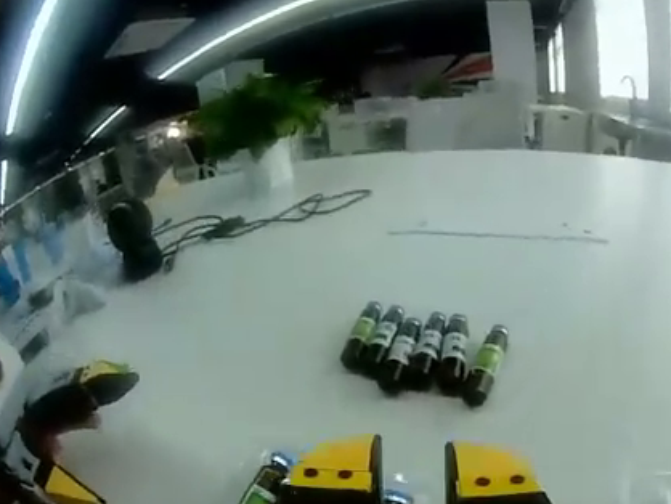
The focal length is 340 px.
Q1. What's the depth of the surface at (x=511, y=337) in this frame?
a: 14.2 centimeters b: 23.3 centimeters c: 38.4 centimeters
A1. b

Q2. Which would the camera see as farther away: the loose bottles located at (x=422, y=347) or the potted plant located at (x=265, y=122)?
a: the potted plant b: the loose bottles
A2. a

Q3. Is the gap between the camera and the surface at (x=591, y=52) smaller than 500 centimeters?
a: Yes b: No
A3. a

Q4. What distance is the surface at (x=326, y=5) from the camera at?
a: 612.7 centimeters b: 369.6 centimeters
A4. b

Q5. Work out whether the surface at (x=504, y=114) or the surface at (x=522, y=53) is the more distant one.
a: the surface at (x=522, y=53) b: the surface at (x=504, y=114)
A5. a

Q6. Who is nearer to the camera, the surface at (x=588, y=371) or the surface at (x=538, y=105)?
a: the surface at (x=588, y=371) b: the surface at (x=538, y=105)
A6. a

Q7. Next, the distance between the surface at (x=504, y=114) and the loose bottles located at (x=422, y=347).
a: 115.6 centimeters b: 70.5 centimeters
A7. a

